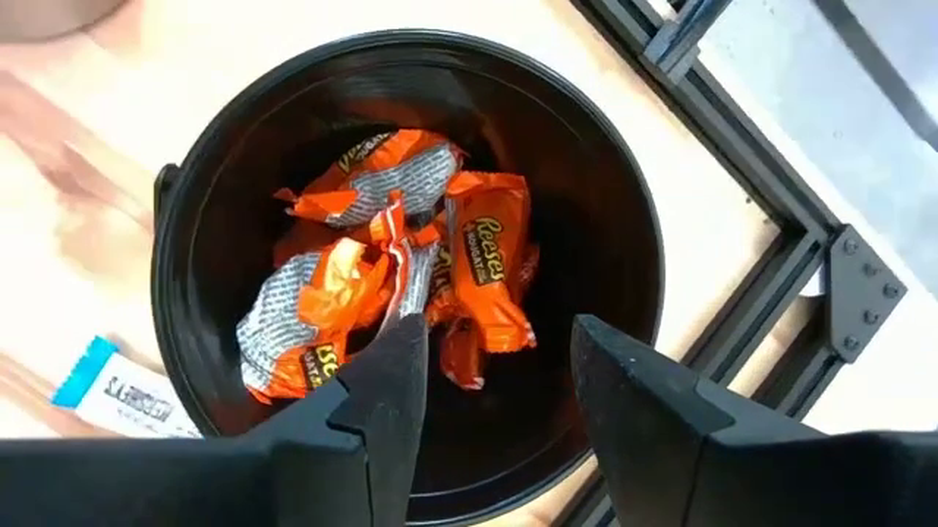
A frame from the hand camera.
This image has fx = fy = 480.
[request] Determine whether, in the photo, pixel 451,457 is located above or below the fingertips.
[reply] below
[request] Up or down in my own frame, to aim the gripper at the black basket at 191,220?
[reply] up
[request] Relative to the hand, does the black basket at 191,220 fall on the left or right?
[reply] left
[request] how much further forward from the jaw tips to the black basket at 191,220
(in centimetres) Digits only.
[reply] 3.0
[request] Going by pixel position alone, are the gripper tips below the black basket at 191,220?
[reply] yes
